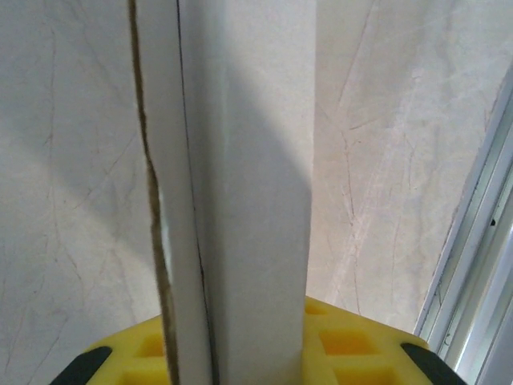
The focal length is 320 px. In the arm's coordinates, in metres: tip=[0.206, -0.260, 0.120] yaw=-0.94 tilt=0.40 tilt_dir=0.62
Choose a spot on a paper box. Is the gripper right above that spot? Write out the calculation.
Paper box: at (248, 160)
Going straight down, the gripper lands at: (254, 312)
Offset right in the picture ~ -0.001 m
Offset up in the picture ~ 0.043 m
Picture right, in the arm's axes = (cos(yaw), sin(yaw)) = (cos(-0.94), sin(-0.94)) = (0.590, -0.808)
Picture up, in the arm's axes = (-sin(yaw), cos(yaw)) = (0.808, 0.590)
Move = offset right * picture right + offset up * picture up = -0.001 * (0.590, -0.808) + 0.043 * (0.808, 0.590) = (0.034, 0.026) m
Target = tip + move = (0.206, -0.260) + (0.034, 0.026) = (0.240, -0.234) m
Length of the move = sqrt(0.034**2 + 0.026**2) = 0.043 m
Lined up (within 0.02 m)? 0.043 >= 0.02, so no
